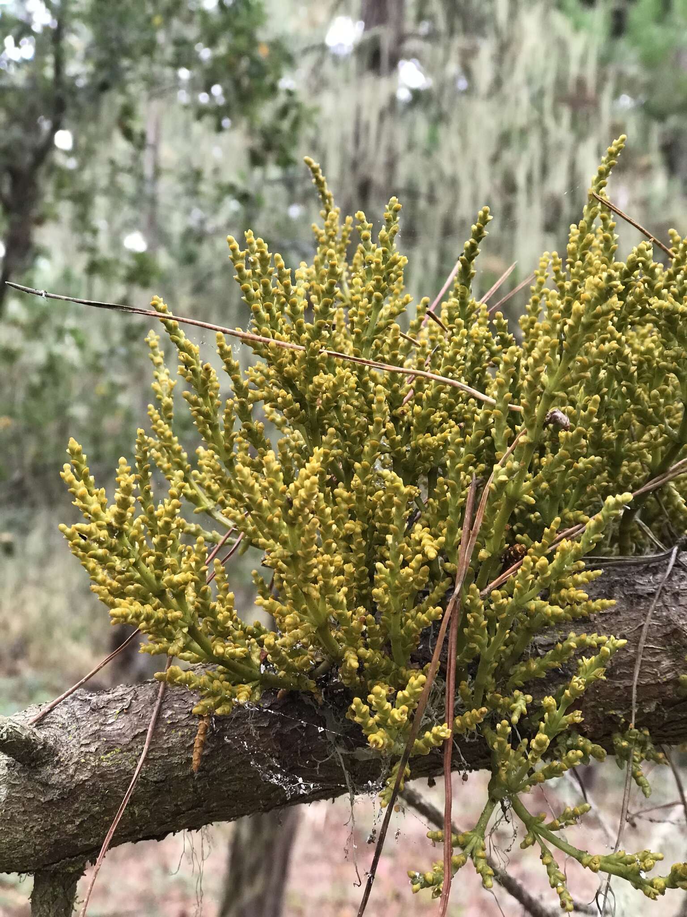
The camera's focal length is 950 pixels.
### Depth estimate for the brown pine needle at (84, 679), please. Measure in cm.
23.6

